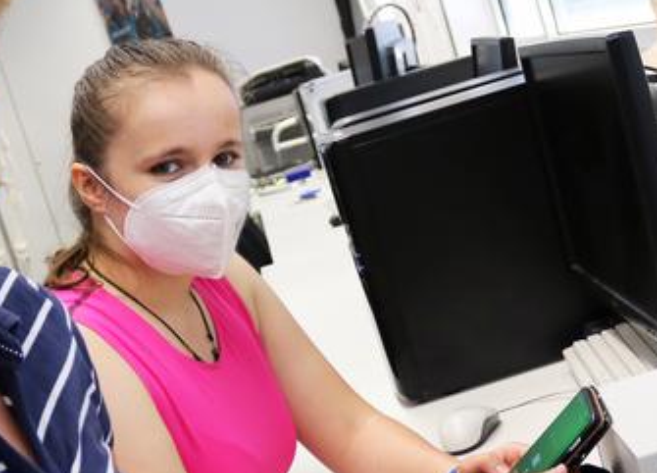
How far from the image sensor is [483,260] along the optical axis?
173 cm

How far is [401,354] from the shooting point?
69.0 inches

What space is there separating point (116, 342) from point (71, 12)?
691 centimetres

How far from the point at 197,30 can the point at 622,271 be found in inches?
286

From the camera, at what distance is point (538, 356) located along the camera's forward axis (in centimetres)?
176

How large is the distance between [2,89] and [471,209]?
6820 millimetres

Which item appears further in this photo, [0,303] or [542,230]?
[542,230]

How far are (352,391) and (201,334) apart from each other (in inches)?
8.7

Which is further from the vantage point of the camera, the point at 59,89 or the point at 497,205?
the point at 59,89

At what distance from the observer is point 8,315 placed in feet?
3.60

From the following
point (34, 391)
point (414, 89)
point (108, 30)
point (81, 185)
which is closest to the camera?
point (34, 391)

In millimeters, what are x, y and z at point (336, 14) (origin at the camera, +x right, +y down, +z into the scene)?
(57, -1523, 8478)

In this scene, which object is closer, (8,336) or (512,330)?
(8,336)

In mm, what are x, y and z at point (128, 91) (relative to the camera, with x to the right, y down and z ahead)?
(-260, -187, 1588)

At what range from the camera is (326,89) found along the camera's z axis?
436cm

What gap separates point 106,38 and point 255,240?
4.17m

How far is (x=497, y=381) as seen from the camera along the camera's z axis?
5.77 ft

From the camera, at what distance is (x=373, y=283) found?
5.71 ft

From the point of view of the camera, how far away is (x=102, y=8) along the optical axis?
7.73 metres

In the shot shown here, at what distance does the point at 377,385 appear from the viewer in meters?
1.95

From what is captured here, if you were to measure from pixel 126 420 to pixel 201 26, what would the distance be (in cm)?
737

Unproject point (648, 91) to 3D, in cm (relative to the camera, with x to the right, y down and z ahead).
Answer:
(33, -15, 125)

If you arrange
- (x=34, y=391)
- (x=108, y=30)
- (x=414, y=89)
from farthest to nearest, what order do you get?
(x=108, y=30), (x=414, y=89), (x=34, y=391)
